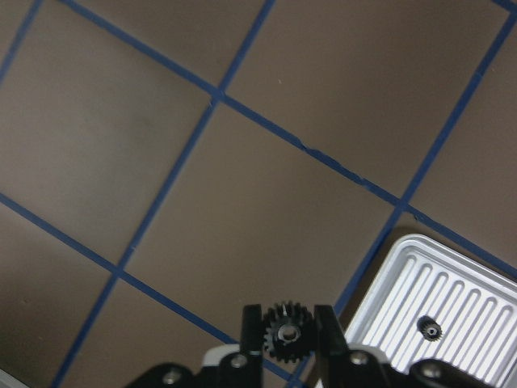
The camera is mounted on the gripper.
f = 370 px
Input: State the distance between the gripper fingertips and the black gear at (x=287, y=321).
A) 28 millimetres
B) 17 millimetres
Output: B
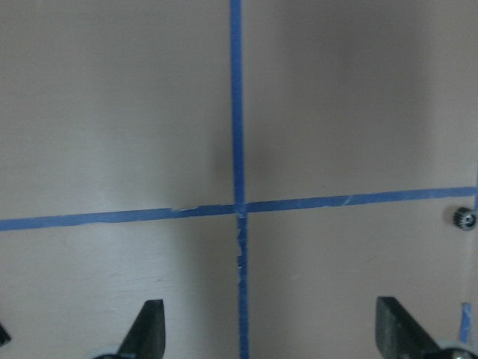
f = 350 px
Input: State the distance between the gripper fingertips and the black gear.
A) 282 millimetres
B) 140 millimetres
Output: A
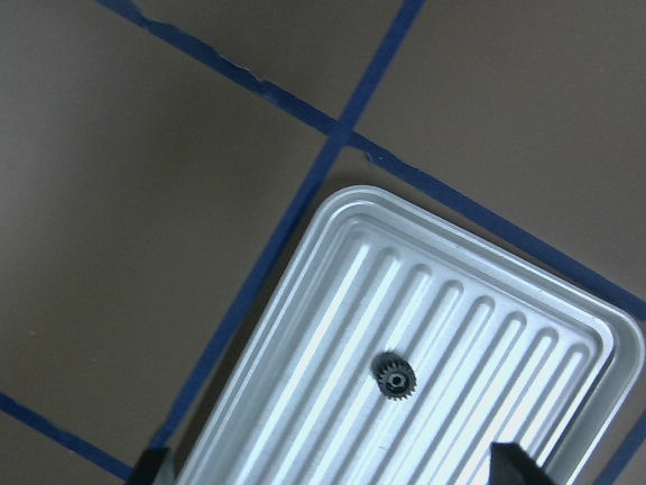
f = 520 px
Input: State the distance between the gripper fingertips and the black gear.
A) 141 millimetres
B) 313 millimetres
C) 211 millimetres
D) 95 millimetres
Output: A
